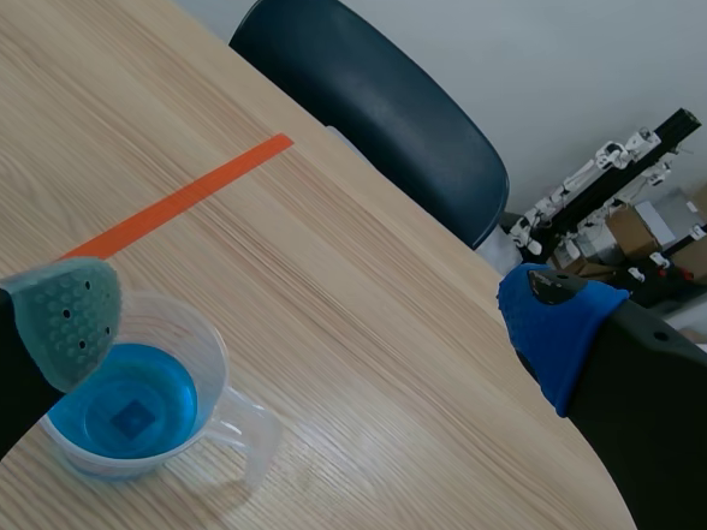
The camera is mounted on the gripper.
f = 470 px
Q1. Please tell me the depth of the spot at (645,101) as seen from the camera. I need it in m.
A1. Around 1.443 m.

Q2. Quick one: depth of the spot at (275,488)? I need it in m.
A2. It's about 0.320 m away.

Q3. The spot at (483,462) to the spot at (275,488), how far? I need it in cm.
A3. It's about 19.2 cm.

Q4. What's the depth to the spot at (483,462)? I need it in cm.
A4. Somewhere near 41.0 cm.

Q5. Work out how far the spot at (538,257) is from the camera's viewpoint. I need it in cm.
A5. The camera is 183.4 cm from the spot at (538,257).

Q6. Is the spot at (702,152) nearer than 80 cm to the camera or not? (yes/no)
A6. No

